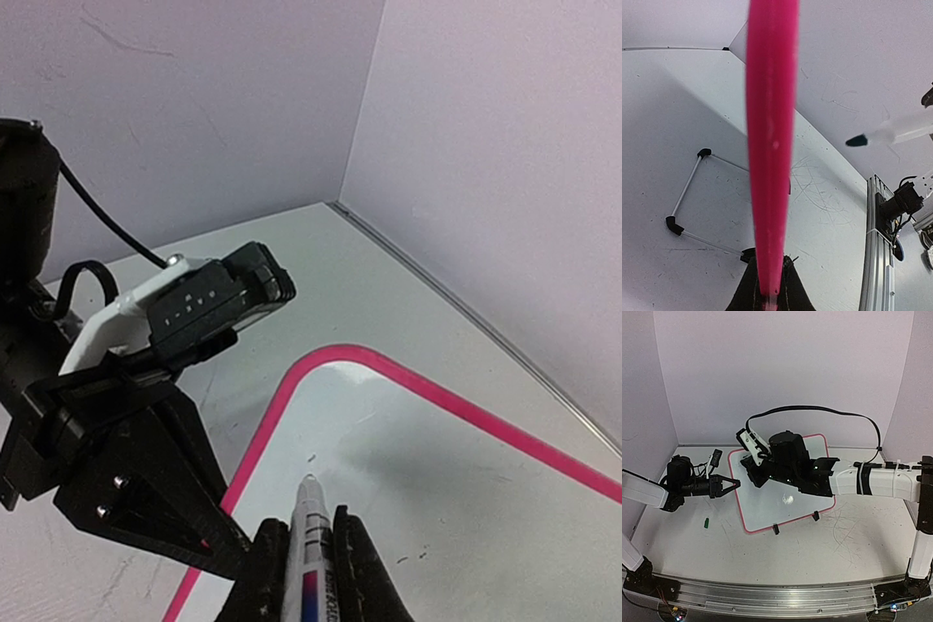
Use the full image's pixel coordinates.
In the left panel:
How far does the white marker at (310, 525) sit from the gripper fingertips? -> I estimate 0.009 m.
